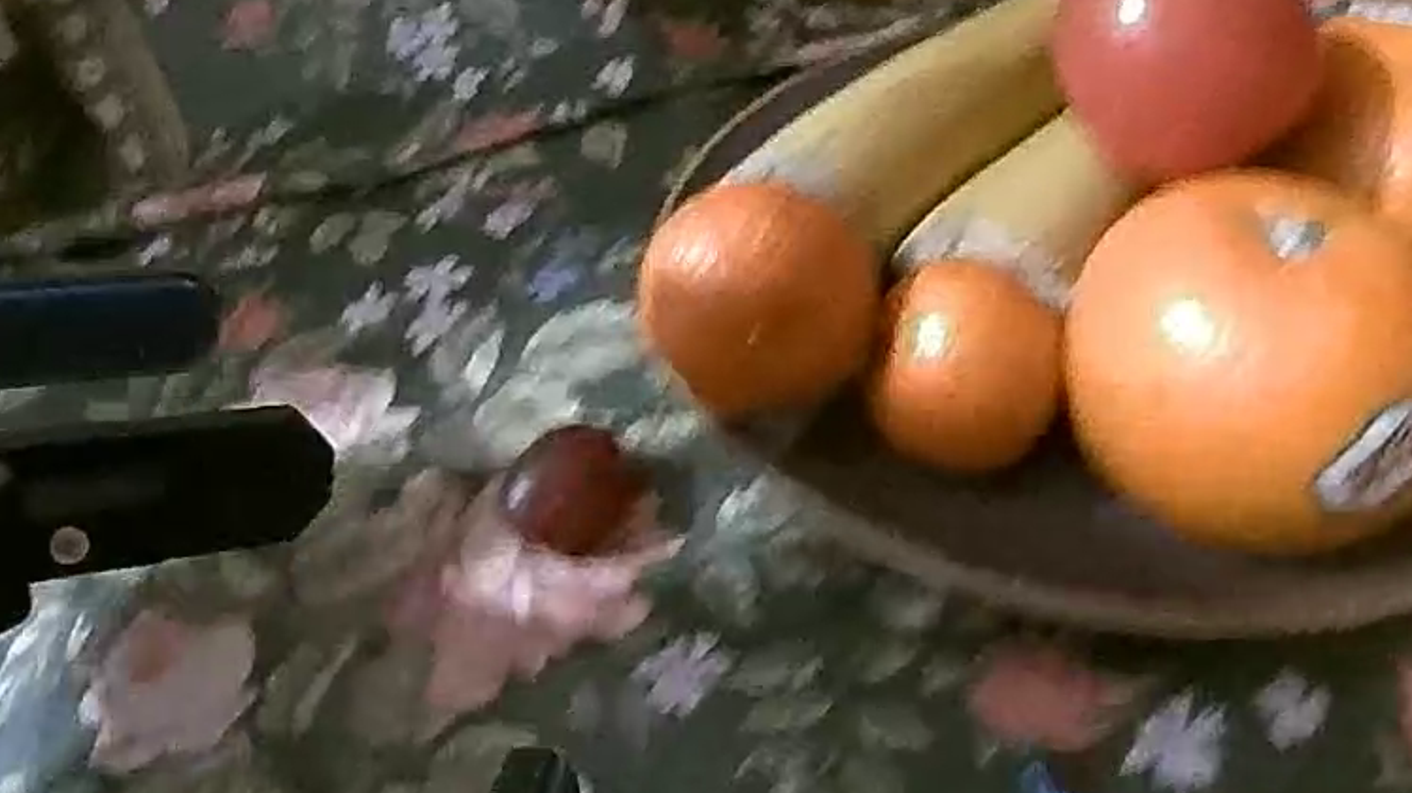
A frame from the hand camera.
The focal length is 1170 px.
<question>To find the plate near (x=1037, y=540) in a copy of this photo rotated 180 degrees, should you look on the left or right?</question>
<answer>left</answer>
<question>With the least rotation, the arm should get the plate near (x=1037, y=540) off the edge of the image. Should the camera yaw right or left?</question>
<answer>left</answer>
